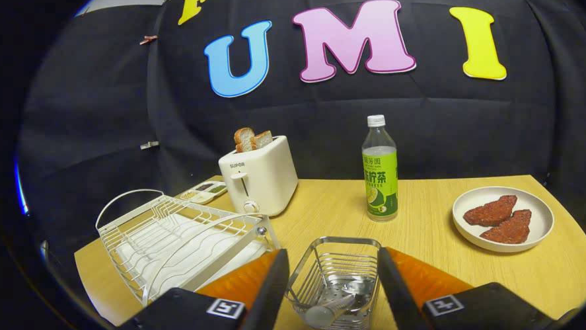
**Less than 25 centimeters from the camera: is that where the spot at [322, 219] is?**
nope

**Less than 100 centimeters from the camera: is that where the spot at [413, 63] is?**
yep

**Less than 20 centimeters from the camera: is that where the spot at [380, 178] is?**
nope

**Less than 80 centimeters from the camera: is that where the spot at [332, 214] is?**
yep

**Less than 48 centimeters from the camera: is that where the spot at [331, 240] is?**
yep

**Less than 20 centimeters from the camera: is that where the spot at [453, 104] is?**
nope

